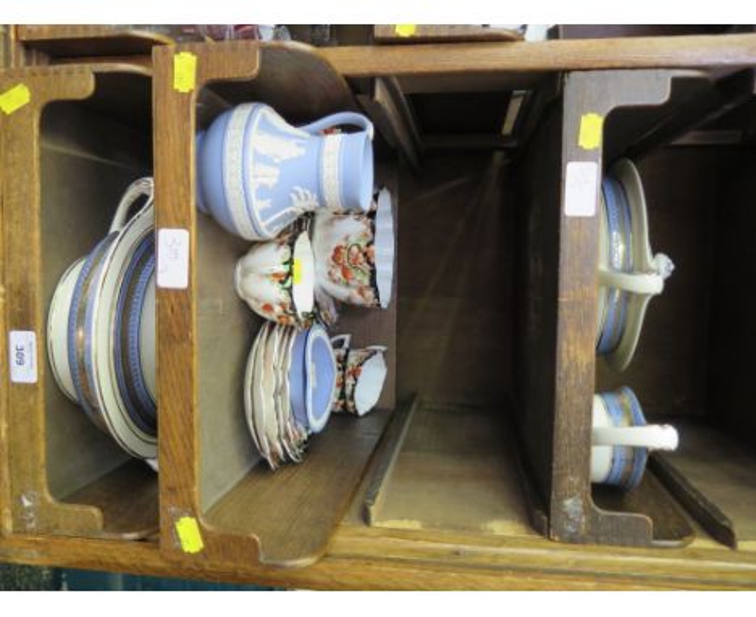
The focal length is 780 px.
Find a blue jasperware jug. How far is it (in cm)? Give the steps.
Pixel: (281, 168)
Edges: (197, 176), (372, 160)
Size in the image = sqrt((372 - 197)^2 + (176 - 160)^2) = 176 px
True size ≈ 14.8 cm
Depth = focal length * true size / size in the image = 780 * 14.8 / 176 = 65.6 cm
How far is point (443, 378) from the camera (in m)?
1.056
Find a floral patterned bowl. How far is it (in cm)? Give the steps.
Pixel: (356, 254)
Edges: (354, 304), (383, 189)
Size in the image = sqrt((383 - 354)^2 + (304 - 189)^2) = 119 px
True size ≈ 12.9 cm
Depth = focal length * true size / size in the image = 780 * 12.9 / 119 = 84.6 cm
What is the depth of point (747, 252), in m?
0.910
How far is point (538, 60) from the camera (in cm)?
62.7
